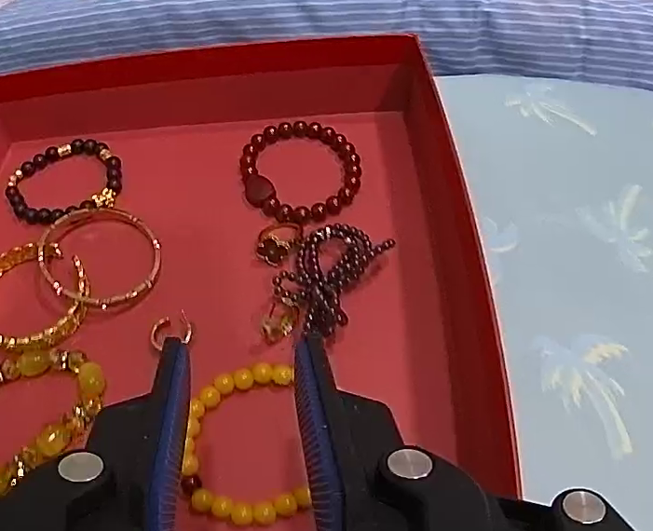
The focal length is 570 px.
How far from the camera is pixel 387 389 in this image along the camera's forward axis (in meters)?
0.211

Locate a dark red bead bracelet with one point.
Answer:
(301, 174)

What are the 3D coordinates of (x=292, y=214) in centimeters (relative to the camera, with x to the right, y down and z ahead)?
(-1.5, -2.3, 25.8)

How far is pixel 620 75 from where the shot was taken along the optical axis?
33.8 centimetres

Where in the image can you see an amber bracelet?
(18, 431)

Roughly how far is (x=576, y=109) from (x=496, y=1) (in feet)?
0.281

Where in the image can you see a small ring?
[171, 331]

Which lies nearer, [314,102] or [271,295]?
[271,295]

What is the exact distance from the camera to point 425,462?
83mm

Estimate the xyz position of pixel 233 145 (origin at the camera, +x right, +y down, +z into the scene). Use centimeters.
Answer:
(-4.8, -6.2, 29.3)

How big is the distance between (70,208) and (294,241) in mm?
114

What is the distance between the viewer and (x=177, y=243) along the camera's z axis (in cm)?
25.6

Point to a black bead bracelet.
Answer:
[61,183]

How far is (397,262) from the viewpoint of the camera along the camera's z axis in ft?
0.805

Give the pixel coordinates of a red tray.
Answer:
(479, 296)

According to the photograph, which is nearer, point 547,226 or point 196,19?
point 547,226

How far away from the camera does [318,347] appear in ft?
0.389

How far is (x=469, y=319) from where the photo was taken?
0.194 metres

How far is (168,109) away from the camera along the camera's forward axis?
0.295 metres

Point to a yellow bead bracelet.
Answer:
(246,445)

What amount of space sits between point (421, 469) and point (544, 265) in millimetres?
182

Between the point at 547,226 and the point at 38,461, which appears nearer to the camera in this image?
the point at 38,461

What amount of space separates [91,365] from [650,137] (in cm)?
31.0
